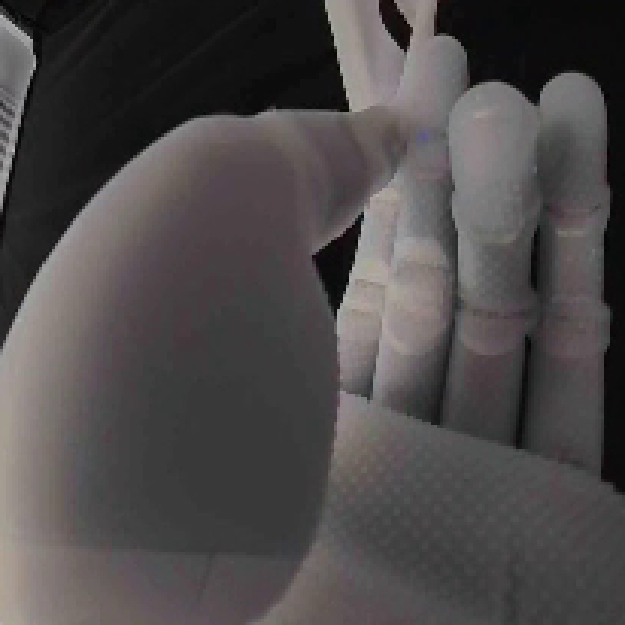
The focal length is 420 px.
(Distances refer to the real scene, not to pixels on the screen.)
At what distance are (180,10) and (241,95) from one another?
35.6cm

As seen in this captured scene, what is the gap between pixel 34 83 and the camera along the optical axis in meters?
1.226

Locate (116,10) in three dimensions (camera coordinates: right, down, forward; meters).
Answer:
(-0.601, -0.717, 1.014)

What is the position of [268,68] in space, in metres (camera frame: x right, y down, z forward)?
(-0.079, -0.352, 0.684)

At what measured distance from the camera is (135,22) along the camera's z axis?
3.096ft

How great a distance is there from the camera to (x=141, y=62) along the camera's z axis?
34.88 inches

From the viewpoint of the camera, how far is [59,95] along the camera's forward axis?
3.596 ft

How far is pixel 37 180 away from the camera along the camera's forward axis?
1054 millimetres

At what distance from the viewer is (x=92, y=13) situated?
109.6 centimetres

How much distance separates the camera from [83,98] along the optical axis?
3.295ft

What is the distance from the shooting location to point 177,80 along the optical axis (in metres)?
0.803

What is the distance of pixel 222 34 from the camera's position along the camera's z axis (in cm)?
75.8

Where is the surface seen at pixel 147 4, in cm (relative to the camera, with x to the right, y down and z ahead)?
(-45.6, -66.2, 92.9)
